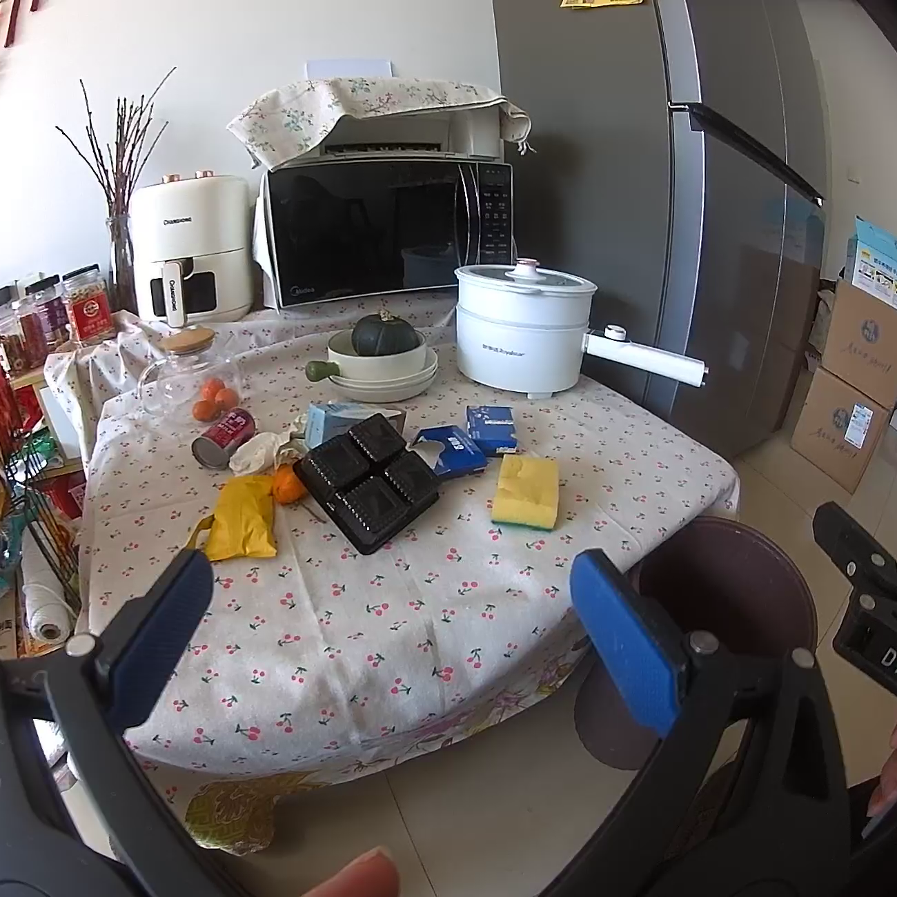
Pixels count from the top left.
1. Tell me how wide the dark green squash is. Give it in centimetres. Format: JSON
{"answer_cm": 9.8}
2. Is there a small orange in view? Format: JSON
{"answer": true}
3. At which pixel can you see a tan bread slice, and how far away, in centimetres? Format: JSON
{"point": null, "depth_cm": null}
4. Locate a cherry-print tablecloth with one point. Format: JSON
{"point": [380, 621]}
